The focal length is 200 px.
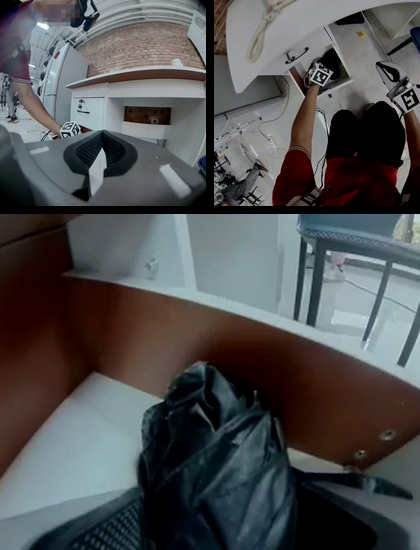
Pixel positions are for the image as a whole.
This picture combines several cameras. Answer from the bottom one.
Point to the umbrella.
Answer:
(218, 506)

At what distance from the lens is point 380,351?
2.225 feet

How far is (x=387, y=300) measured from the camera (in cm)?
105.2

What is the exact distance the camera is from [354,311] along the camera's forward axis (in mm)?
931

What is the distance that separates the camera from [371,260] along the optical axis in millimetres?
1697

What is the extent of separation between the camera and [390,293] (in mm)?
1114
